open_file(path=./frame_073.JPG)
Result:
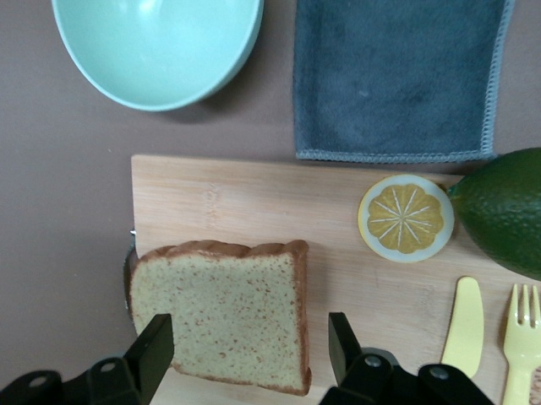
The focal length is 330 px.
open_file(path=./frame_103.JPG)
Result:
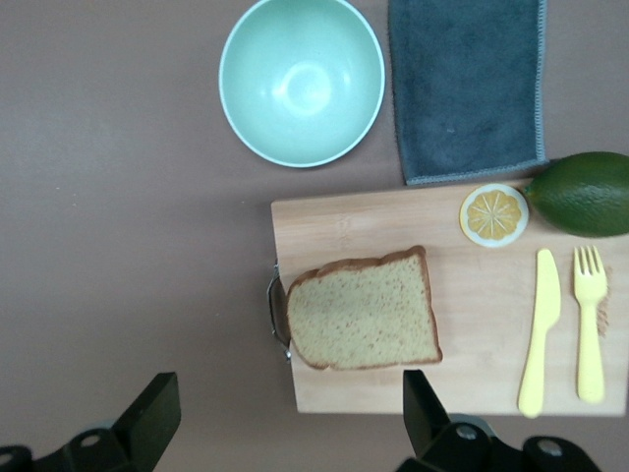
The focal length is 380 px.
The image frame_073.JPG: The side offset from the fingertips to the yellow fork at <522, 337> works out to 168 mm to the right.
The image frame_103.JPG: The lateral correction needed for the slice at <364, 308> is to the right.
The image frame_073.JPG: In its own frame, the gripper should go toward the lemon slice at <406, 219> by 97 mm to the right and 44 mm up.
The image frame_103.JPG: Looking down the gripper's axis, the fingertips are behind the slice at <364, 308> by 200 mm.
